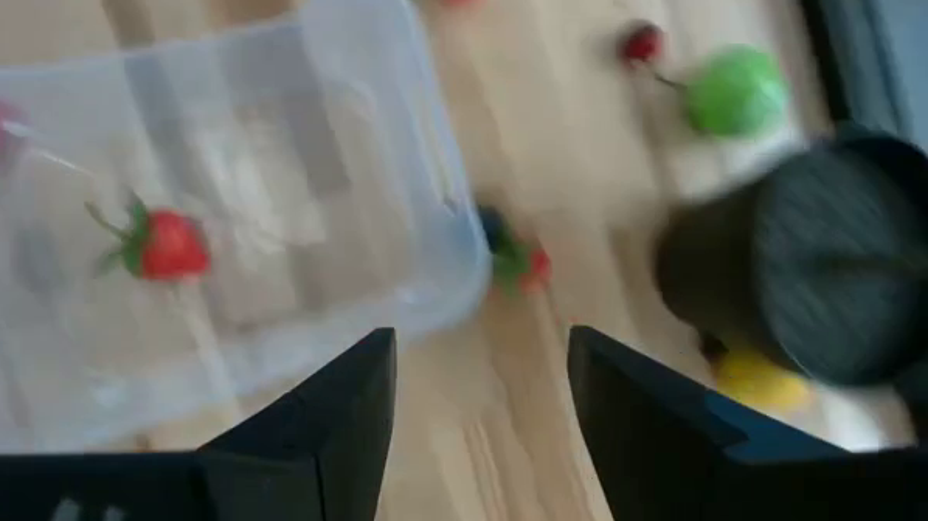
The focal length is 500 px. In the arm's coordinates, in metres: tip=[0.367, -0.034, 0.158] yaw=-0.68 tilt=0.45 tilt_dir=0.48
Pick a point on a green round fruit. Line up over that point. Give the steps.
Green round fruit: at (736, 89)
Where the gripper would land: (402, 312)
Gap right in the image ≈ 0.185 m
Gap up in the image ≈ 0.127 m
Image right, in the arm's axes = (cos(yaw), sin(yaw)) = (cos(-0.68), sin(-0.68)) = (0.778, -0.629)
Image up, in the arm's axes = (-sin(yaw), cos(yaw)) = (0.629, 0.778)
Move = gap right × image right + gap up × image up = 0.185 × (0.778, -0.629) + 0.127 × (0.629, 0.778) = (0.224, -0.018) m
New position = tip + move = (0.367, -0.034) + (0.224, -0.018) = (0.591, -0.052) m
Distance to move = √(0.224² + (-0.018)²) = 0.225 m
Lined up before moving (within 0.02 m)? 0.225 ≥ 0.02, so no
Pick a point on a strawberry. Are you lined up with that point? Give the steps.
Strawberry: at (160, 251)
Where the gripper would land: (402, 312)
Gap right in the image ≈ -0.119 m
Gap up in the image ≈ 0.029 m
Image right, in the arm's axes = (cos(yaw), sin(yaw)) = (cos(-0.68), sin(-0.68)) = (0.778, -0.629)
Image up, in the arm's axes = (-sin(yaw), cos(yaw)) = (0.629, 0.778)
Move = gap right × image right + gap up × image up = -0.119 × (0.778, -0.629) + 0.029 × (0.629, 0.778) = (-0.074, 0.097) m
New position = tip + move = (0.367, -0.034) + (-0.074, 0.097) = (0.293, 0.063) m
Distance to move = √((-0.074)² + 0.097²) = 0.122 m
Lined up (within 0.02 m)? 0.122 ≥ 0.02, so no
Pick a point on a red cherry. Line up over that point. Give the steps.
Red cherry: at (643, 41)
Where the gripper would land: (402, 312)
Gap right in the image ≈ 0.144 m
Gap up in the image ≈ 0.163 m
Image right, in the arm's axes = (cos(yaw), sin(yaw)) = (cos(-0.68), sin(-0.68)) = (0.778, -0.629)
Image up, in the arm's axes = (-sin(yaw), cos(yaw)) = (0.629, 0.778)
Move = gap right × image right + gap up × image up = 0.144 × (0.778, -0.629) + 0.163 × (0.629, 0.778) = (0.215, 0.036) m
New position = tip + move = (0.367, -0.034) + (0.215, 0.036) = (0.582, 0.002) m
Distance to move = √(0.215² + 0.036²) = 0.218 m
Lined up before moving (within 0.02 m)? 0.218 ≥ 0.02, so no
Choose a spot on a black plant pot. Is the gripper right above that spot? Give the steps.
Black plant pot: at (716, 267)
Where the gripper would land: (402, 312)
Gap right in the image ≈ 0.151 m
Gap up in the image ≈ 0.023 m
Image right, in the arm's axes = (cos(yaw), sin(yaw)) = (cos(-0.68), sin(-0.68)) = (0.778, -0.629)
Image up, in the arm's axes = (-sin(yaw), cos(yaw)) = (0.629, 0.778)
Move = gap right × image right + gap up × image up = 0.151 × (0.778, -0.629) + 0.023 × (0.629, 0.778) = (0.132, -0.077) m
New position = tip + move = (0.367, -0.034) + (0.132, -0.077) = (0.499, -0.111) m
Distance to move = √(0.132² + (-0.077)²) = 0.153 m
Lined up (within 0.02 m)? 0.153 ≥ 0.02, so no
